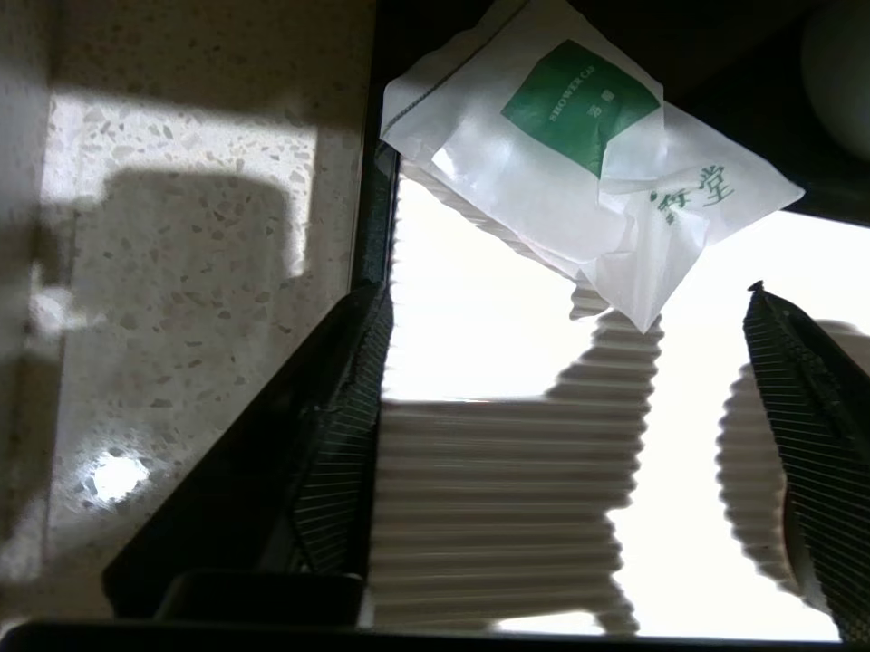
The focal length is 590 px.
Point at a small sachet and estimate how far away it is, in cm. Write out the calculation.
Location: (575, 155)
Endpoints: (443, 47), (700, 251)
Size in the image = √((700 - 443)² + (251 - 47)²) = 328 px
True size ≈ 8.8 cm
Depth = focal length · true size / size in the image = 590 · 8.8 / 328 = 15.8 cm
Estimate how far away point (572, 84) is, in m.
0.15
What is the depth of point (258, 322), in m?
0.20
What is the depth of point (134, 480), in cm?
19.2
